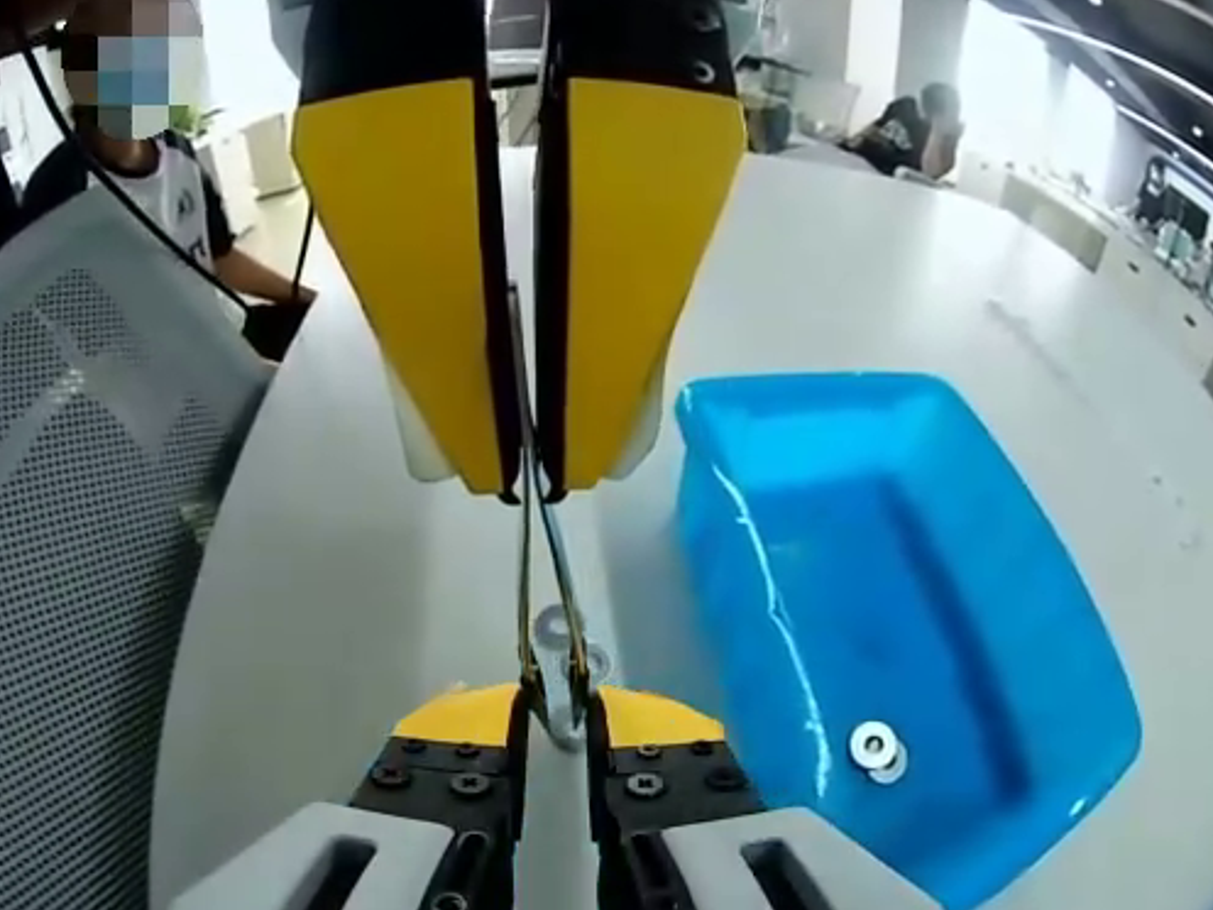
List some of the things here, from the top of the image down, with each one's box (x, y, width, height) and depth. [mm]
1. metal washer: [533, 604, 37, 49]; 156 mm
2. metal washer: [849, 719, 53, 54]; 117 mm

